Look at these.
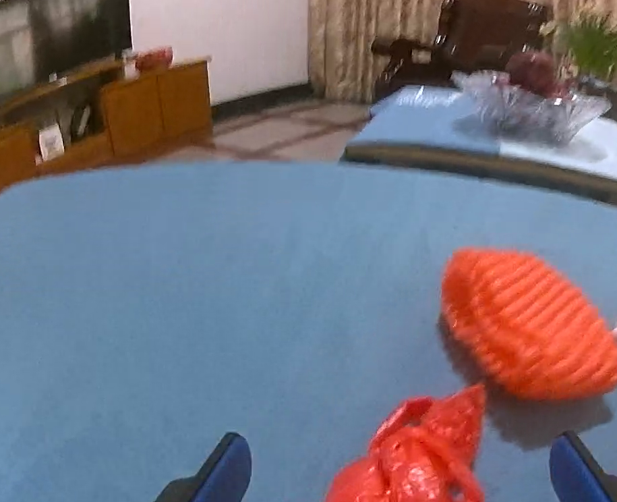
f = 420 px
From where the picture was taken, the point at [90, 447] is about 19 cm away.
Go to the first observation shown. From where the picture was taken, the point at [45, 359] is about 26 cm away.
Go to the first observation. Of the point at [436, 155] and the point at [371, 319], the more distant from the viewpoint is the point at [436, 155].
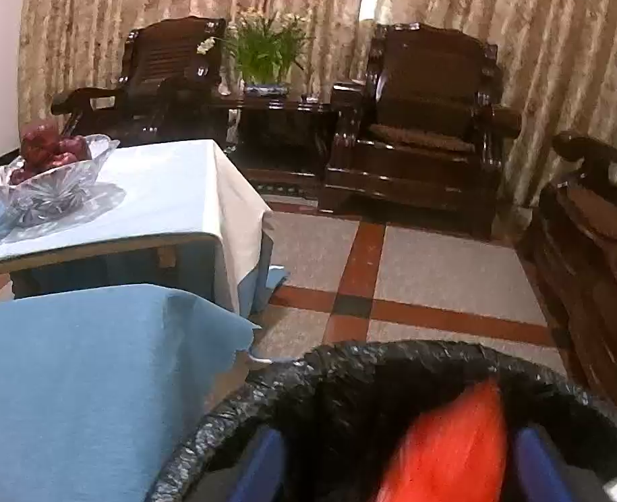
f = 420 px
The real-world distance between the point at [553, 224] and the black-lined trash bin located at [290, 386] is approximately 146 cm.
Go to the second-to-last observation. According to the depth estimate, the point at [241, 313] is 28 cm from the camera.
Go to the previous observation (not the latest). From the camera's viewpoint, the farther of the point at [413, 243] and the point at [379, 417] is the point at [413, 243].
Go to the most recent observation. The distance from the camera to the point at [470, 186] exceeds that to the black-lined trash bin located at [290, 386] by 150 cm.
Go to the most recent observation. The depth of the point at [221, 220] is 58 cm.
